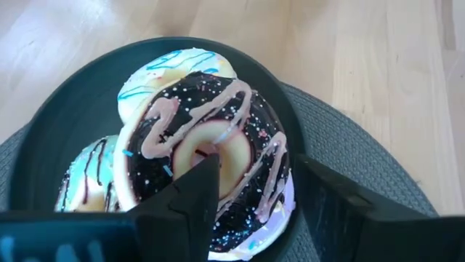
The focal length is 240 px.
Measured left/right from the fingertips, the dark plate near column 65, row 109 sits 5.3 inches left.
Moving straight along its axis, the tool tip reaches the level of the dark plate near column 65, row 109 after 2.9 inches.
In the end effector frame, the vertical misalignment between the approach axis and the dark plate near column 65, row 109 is 0.4 inches up.
